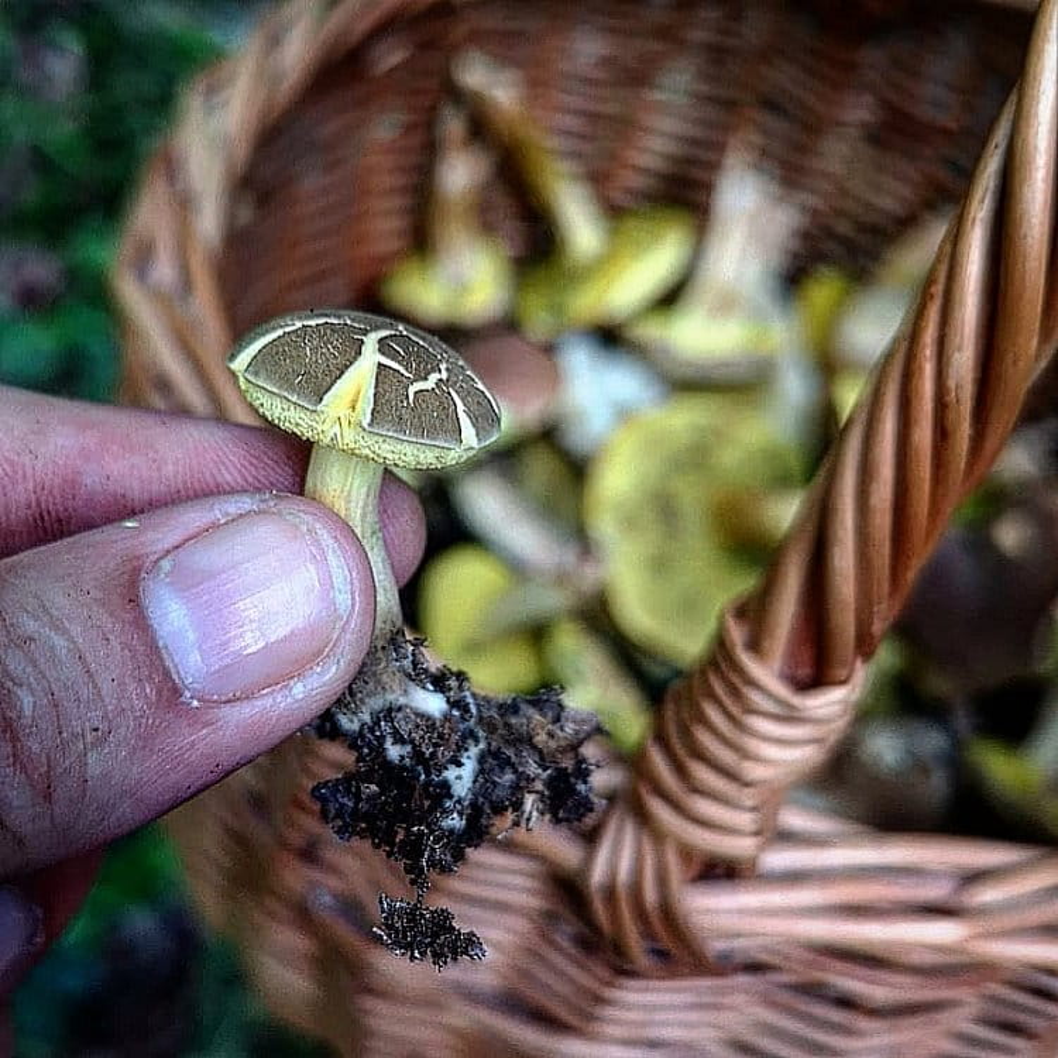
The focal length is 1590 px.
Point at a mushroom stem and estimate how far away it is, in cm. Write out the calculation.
Pixel: (533, 155)
Endpoints: (466, 51), (598, 254)
Apparent span = sqrt((598 - 466)^2 + (254 - 51)^2) = 242 px
Real span ≈ 4.0 cm
Distance from the camera = focal length * real span / apparent span = 1590 * 4.0 / 242 = 26.3 cm
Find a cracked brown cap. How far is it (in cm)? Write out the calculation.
Pixel: (366, 390)
Endpoints: (236, 350), (498, 426)
Apparent span = sqrt((498 - 236)^2 + (426 - 350)^2) = 273 px
Real span ≈ 2.2 cm
Distance from the camera = focal length * real span / apparent span = 1590 * 2.2 / 273 = 12.8 cm
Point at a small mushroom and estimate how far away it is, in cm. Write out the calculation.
Pixel: (398, 690)
Endpoints: (342, 312), (483, 950)
Apparent span = sqrt((483 - 342)^2 + (950 - 312)^2) = 653 px
Real span ≈ 5.6 cm
Distance from the camera = focal length * real span / apparent span = 1590 * 5.6 / 653 = 13.6 cm
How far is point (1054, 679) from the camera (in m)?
0.222
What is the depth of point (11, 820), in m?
0.126
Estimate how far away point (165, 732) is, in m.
0.131
